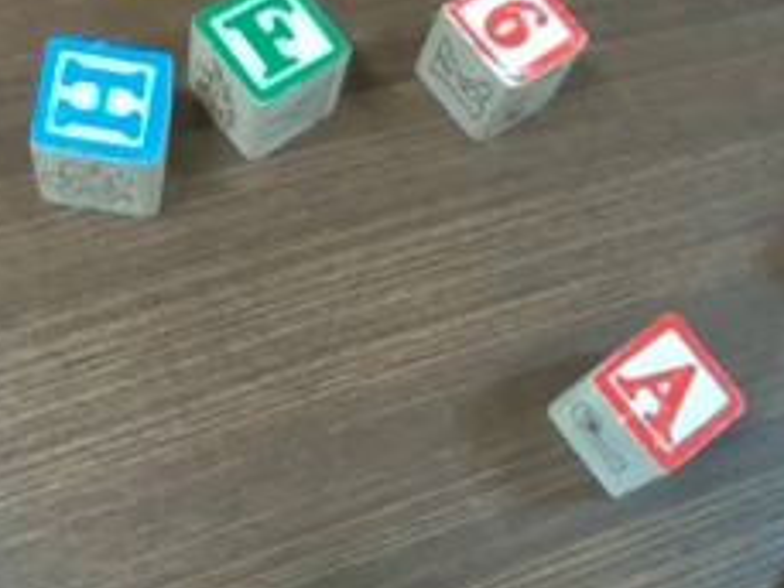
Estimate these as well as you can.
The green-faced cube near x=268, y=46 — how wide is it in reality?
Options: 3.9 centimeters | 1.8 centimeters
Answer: 3.9 centimeters
